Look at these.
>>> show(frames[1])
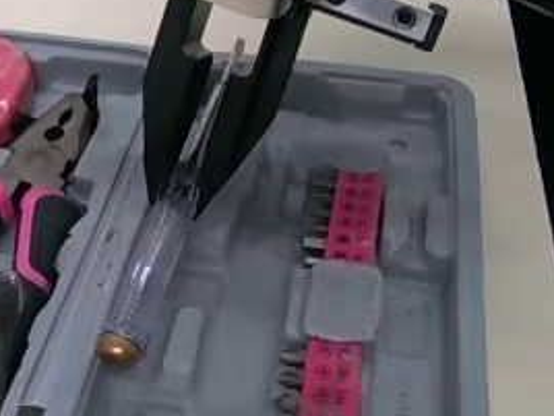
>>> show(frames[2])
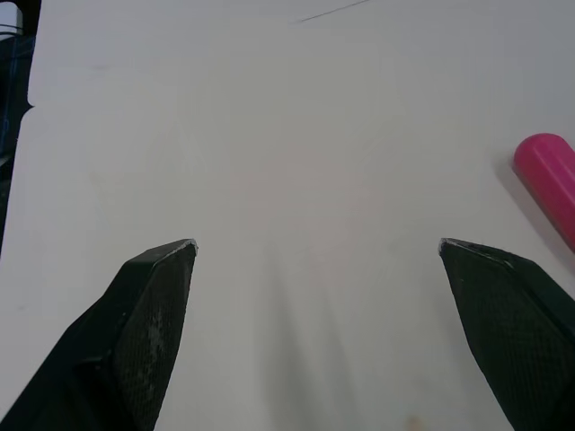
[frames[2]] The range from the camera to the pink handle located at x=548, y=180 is 16.3 centimeters.
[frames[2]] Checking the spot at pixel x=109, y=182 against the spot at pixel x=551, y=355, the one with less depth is the spot at pixel x=551, y=355.
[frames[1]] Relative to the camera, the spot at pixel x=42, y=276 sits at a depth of 25.4 centimeters.
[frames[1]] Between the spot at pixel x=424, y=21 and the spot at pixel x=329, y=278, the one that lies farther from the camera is the spot at pixel x=329, y=278.
